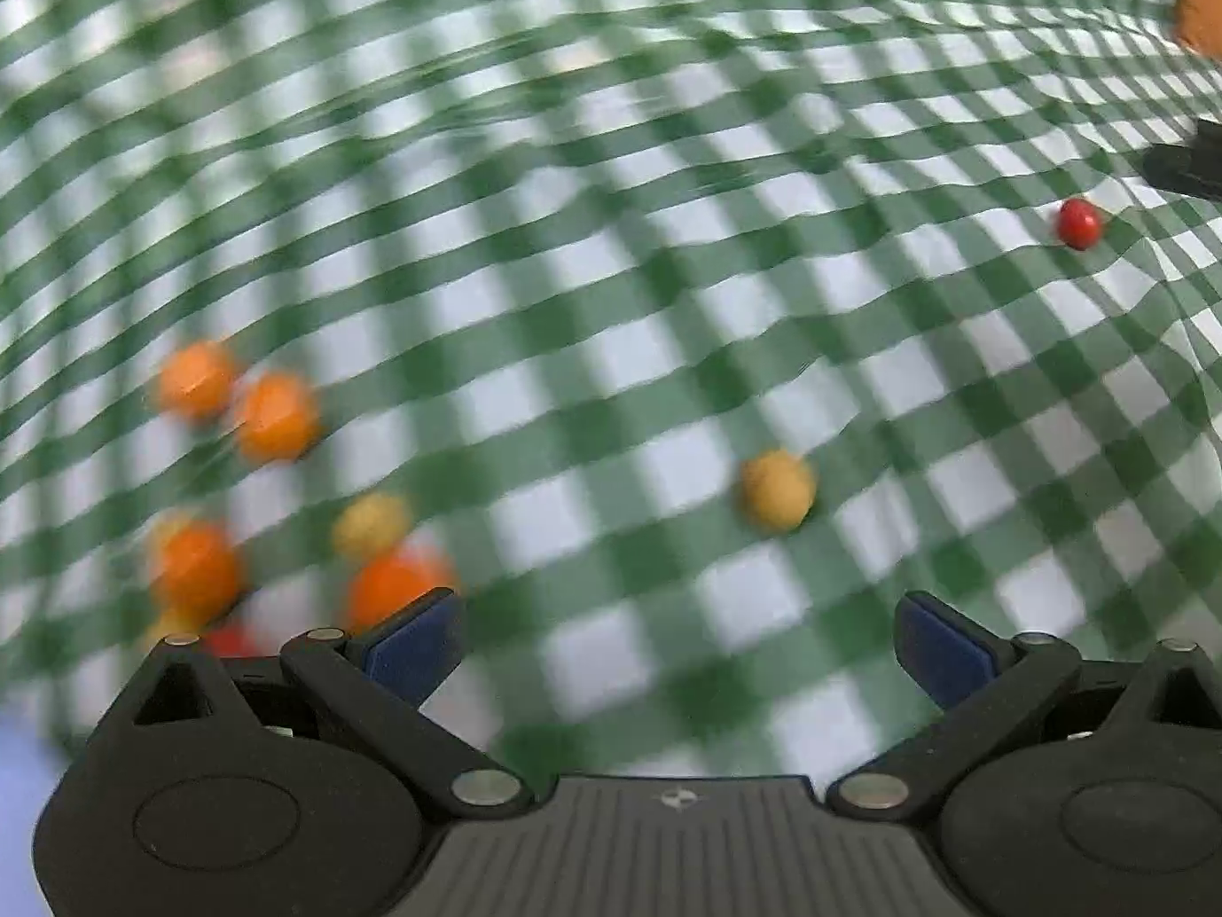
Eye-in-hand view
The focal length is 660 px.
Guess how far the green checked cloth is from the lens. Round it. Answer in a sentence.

The green checked cloth appears at a camera distance of 34 cm.

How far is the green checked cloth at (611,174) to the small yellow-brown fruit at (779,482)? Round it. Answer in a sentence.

The distance separating the green checked cloth at (611,174) and the small yellow-brown fruit at (779,482) is roughly 20 cm.

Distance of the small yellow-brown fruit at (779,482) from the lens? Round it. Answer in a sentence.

Relative to the camera, the small yellow-brown fruit at (779,482) sits at a depth of 24 cm.

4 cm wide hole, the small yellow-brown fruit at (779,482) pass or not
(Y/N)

Y.

